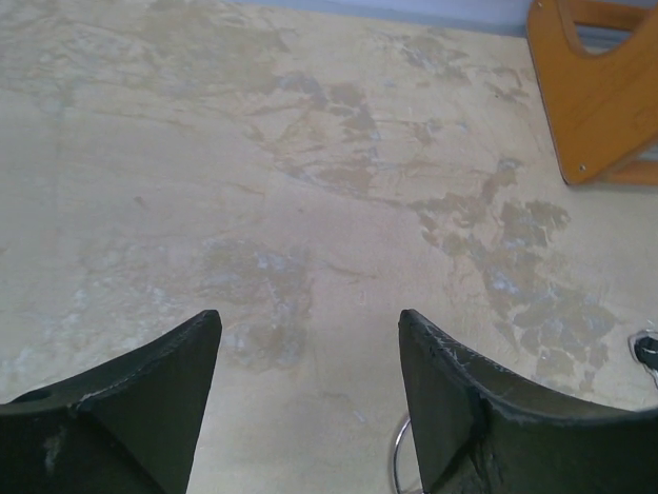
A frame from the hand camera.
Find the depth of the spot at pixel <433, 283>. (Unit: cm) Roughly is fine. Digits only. 28
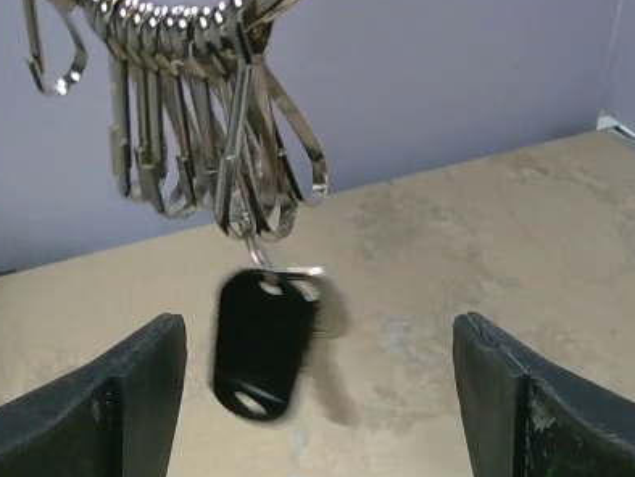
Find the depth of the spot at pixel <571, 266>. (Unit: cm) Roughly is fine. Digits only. 55
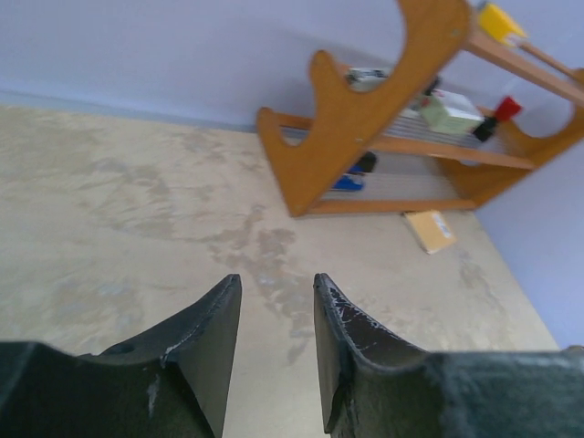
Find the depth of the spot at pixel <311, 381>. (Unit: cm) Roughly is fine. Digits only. 38
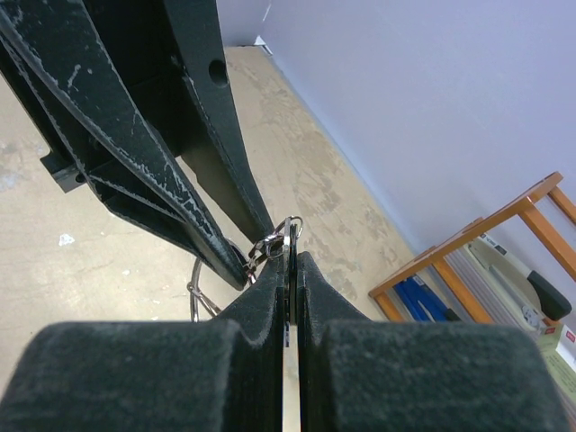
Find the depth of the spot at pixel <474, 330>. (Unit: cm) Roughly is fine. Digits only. 3
